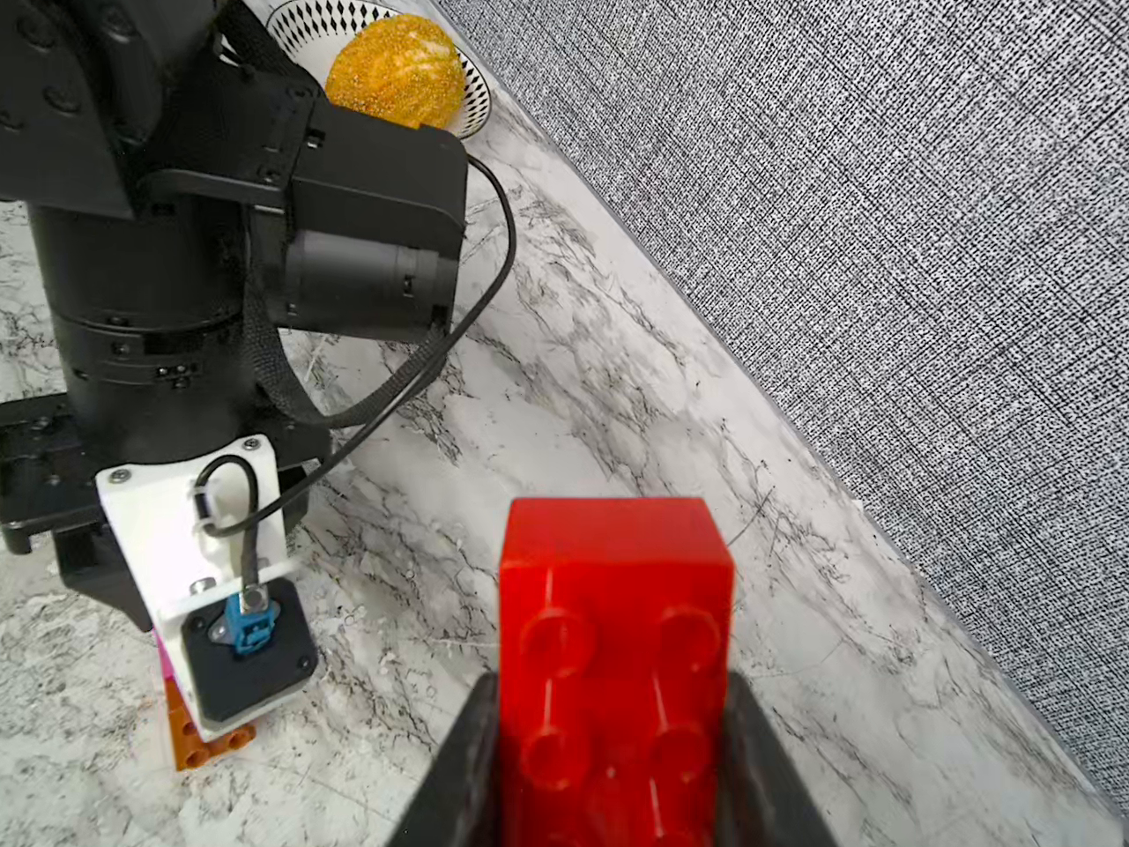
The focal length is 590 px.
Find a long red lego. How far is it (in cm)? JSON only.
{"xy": [612, 572], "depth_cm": 7.7}
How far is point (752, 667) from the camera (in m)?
0.441
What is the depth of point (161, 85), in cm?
14.4
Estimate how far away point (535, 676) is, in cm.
7.8
